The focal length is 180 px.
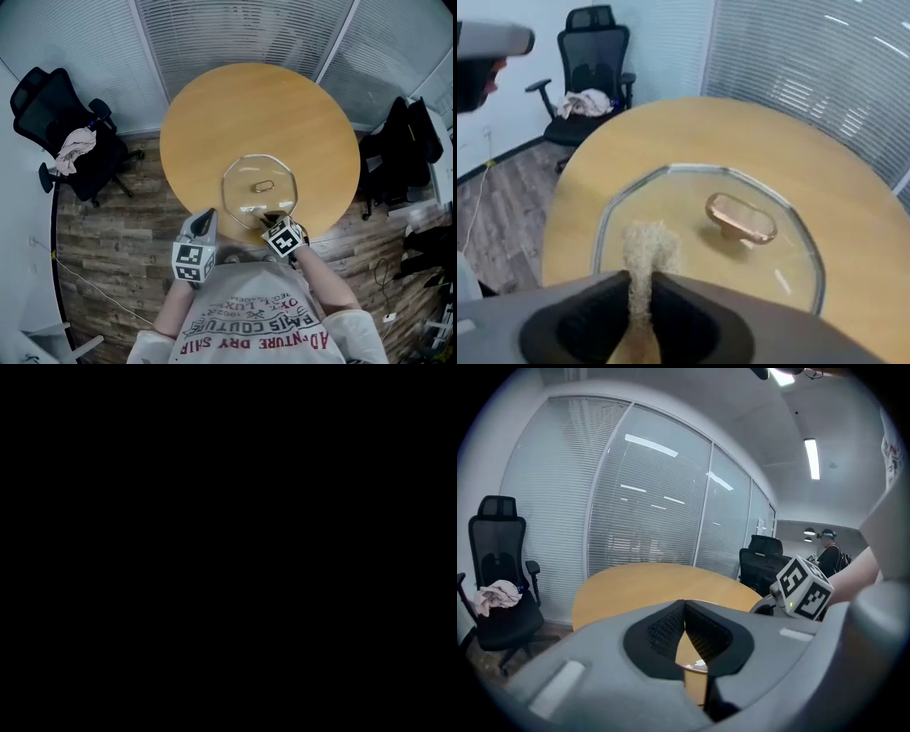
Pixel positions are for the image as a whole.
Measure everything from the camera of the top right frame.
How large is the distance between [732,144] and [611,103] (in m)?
1.134

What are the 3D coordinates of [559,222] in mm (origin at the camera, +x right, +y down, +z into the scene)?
(-167, 56, 204)

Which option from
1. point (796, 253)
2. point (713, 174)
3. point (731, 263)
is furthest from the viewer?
point (713, 174)

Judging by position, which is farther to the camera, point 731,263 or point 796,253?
point 796,253

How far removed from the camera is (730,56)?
824mm

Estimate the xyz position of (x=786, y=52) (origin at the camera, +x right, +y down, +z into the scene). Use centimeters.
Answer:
(47.7, -55.6, 67.1)

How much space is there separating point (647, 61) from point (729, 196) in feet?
4.382

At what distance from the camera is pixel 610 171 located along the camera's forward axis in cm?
29.5

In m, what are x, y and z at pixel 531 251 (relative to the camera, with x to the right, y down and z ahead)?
(-0.870, 0.418, 0.768)

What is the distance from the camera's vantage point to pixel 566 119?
3.363 feet

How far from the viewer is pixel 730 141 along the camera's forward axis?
0.444 metres

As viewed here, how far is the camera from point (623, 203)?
246mm

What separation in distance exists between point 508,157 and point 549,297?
6.811ft

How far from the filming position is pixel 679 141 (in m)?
0.403

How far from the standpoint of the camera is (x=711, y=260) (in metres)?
0.212

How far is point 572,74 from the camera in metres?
1.054

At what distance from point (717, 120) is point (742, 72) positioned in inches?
20.32

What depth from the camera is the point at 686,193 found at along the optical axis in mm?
287

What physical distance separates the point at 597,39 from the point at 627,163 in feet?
4.200

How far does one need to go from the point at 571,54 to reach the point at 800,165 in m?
1.514

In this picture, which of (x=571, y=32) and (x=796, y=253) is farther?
(x=571, y=32)

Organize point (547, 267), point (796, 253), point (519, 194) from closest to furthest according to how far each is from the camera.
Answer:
point (547, 267)
point (796, 253)
point (519, 194)

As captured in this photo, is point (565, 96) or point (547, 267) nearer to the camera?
point (547, 267)
